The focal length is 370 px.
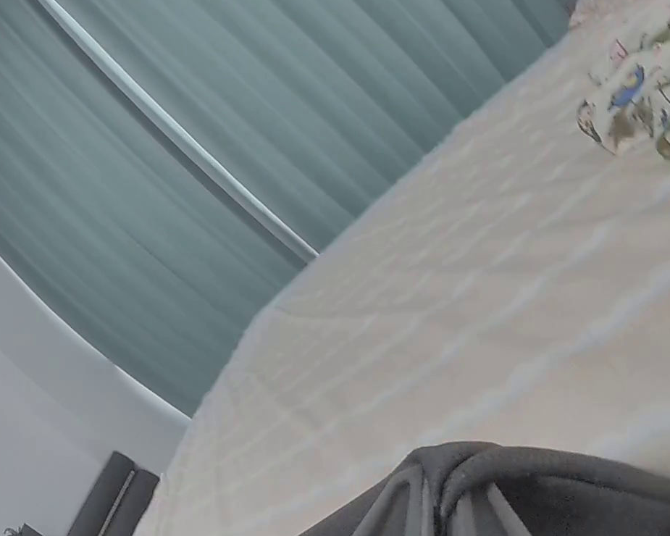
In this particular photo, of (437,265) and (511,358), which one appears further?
(437,265)

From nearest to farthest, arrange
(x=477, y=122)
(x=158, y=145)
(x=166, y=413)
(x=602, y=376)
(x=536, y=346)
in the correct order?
(x=602, y=376) → (x=536, y=346) → (x=477, y=122) → (x=158, y=145) → (x=166, y=413)

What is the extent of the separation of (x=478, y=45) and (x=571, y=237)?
1.234 metres

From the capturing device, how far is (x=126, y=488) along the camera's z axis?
1.890 m

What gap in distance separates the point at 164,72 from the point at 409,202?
1254 millimetres

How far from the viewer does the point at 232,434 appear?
0.670 metres

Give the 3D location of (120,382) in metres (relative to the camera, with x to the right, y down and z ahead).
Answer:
(-1.376, 0.696, 2.242)

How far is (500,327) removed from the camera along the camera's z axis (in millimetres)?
270

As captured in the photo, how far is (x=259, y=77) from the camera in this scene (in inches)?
54.25

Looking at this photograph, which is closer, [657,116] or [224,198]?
[657,116]

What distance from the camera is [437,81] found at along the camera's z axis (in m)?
1.261

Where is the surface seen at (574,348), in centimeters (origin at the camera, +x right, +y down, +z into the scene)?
(14.4, 5.0, 19.5)

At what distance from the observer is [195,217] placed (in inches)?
67.38

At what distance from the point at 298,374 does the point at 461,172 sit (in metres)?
0.457

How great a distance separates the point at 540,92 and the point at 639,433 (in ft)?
2.233

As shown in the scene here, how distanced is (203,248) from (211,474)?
4.300ft

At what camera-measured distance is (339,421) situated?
0.383m

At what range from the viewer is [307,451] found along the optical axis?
39.4cm

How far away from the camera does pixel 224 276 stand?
1.832m

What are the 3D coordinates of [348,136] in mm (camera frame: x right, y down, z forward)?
(42, -505, 1422)

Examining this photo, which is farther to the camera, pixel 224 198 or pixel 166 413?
pixel 166 413

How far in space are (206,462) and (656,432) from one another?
759mm

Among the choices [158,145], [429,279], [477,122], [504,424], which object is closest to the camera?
[504,424]
